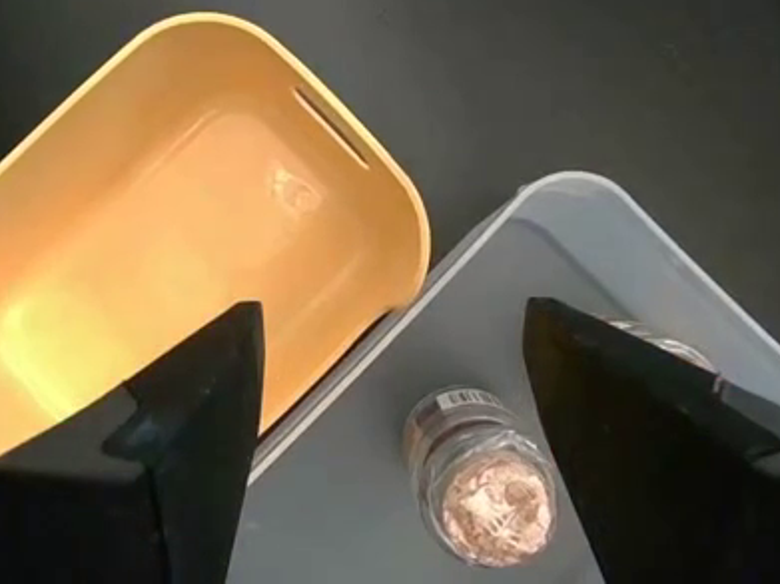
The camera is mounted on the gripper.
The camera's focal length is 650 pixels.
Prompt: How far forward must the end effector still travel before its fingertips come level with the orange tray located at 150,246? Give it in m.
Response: approx. 0.125 meters

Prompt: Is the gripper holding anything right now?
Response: No, the gripper's fingers are open with nothing held between them.

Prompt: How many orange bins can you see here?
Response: There is one orange bin.

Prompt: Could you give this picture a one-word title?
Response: Containers

